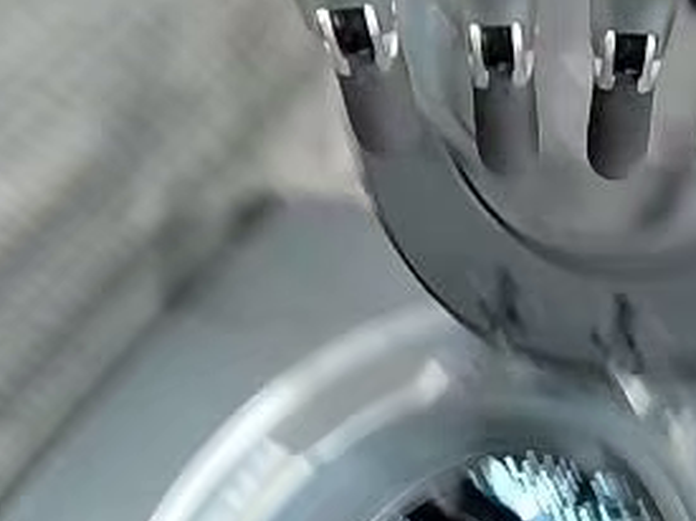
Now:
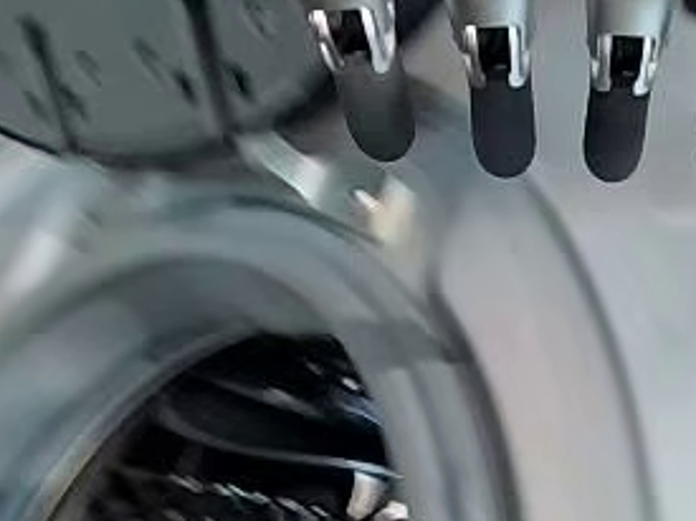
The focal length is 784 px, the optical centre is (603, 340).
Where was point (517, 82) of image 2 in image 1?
on the gripper
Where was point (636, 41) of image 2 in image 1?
on the gripper
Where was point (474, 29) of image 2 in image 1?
on the gripper
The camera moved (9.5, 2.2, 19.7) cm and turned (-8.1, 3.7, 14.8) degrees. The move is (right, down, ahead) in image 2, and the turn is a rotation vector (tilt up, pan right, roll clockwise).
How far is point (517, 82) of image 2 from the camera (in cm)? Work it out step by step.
In image 1: it moves with the camera, so can't triangulate
Estimated depth ~ 17.0 cm
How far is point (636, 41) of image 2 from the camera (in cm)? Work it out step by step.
In image 1: it moves with the camera, so can't triangulate
Estimated depth ~ 15.0 cm
